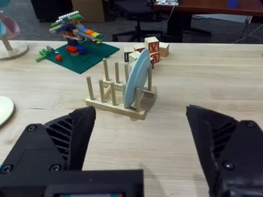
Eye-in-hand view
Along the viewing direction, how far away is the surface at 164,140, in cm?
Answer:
34.7cm
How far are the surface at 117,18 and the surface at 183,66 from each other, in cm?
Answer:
297.7cm
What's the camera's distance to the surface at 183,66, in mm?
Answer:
525mm
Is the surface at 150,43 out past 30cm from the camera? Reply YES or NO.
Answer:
YES
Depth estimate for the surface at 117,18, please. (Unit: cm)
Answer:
322.5cm
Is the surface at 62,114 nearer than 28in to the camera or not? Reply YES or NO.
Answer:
YES
